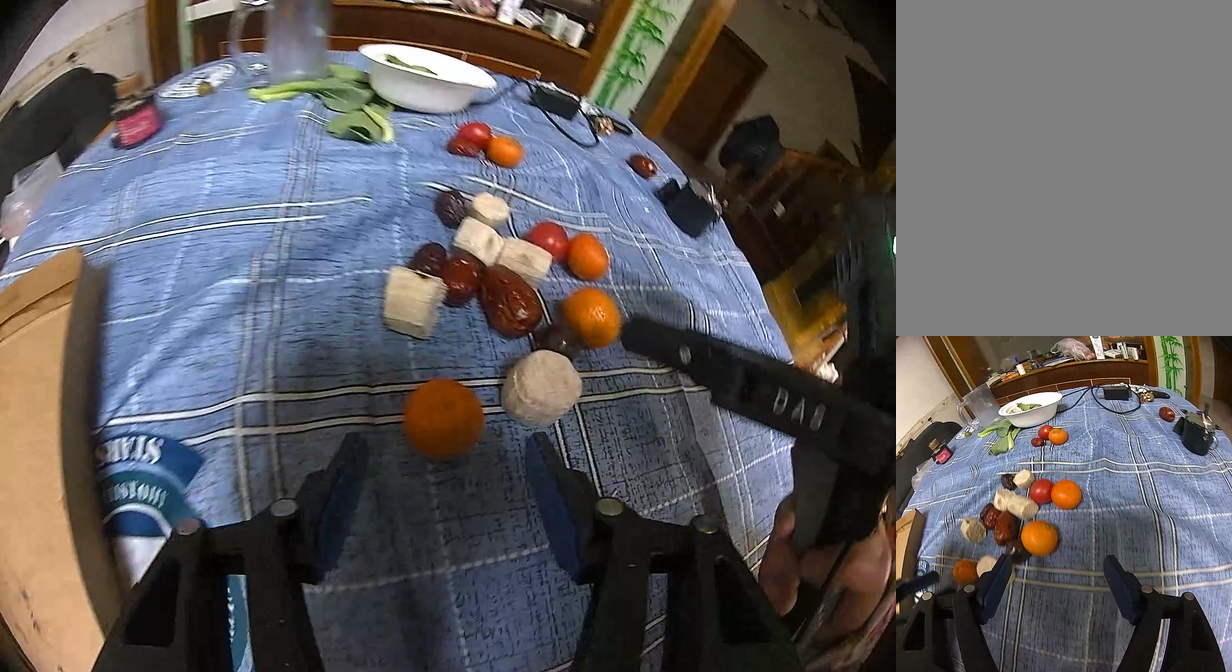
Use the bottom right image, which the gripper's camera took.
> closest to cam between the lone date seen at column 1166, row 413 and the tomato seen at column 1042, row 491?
tomato
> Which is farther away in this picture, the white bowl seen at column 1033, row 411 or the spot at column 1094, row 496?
white bowl seen at column 1033, row 411
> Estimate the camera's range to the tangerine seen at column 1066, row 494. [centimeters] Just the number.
17
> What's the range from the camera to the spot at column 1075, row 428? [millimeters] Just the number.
262
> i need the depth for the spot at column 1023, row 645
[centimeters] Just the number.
11
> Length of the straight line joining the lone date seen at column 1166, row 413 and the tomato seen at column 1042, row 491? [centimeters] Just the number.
30
